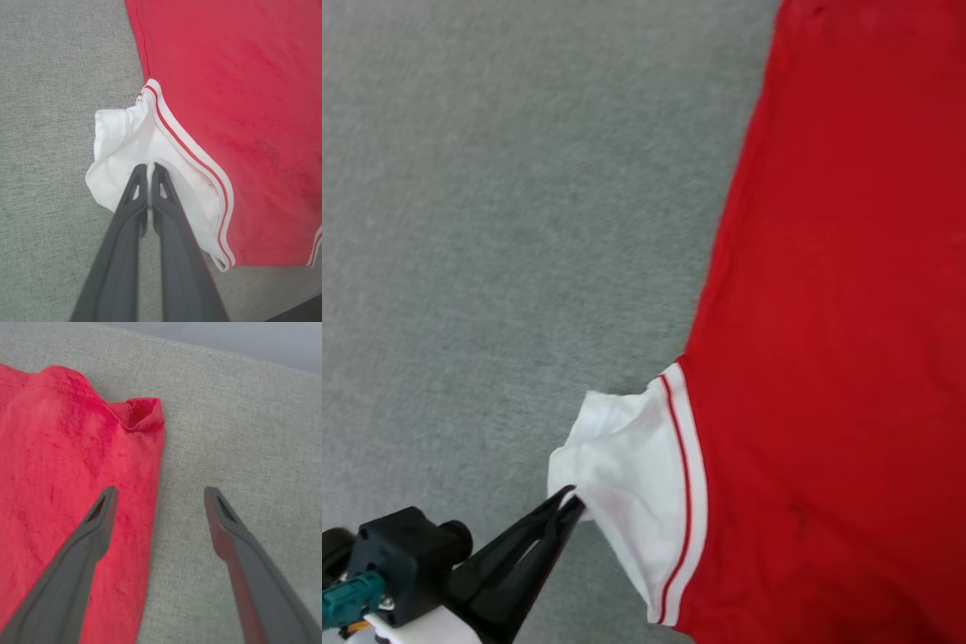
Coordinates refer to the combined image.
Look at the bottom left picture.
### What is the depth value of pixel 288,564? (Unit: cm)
16.6

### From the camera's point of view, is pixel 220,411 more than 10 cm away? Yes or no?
yes

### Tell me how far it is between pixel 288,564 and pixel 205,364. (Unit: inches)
7.0

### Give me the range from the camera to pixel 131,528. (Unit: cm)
16.6

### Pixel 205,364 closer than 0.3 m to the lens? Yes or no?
yes

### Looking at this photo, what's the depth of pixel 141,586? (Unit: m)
0.162

